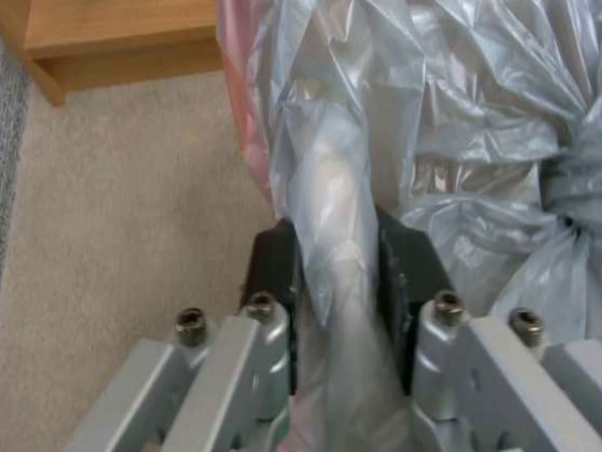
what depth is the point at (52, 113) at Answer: 42.3 cm
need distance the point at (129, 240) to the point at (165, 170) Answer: 7.0 cm
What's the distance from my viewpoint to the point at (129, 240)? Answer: 37.9 cm
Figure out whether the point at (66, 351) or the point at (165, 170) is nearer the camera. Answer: The point at (66, 351)
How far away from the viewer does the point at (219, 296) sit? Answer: 36.1 cm
